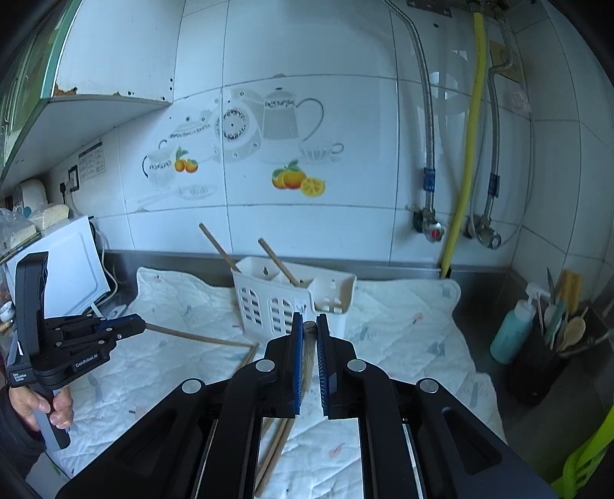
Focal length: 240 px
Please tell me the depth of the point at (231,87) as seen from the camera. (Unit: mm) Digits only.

346

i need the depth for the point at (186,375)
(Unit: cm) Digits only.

32.5

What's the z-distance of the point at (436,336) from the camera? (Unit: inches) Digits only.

15.6

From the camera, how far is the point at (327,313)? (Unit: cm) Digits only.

32.4

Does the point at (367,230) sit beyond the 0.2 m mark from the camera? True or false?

True.

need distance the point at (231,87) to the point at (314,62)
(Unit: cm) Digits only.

16.2

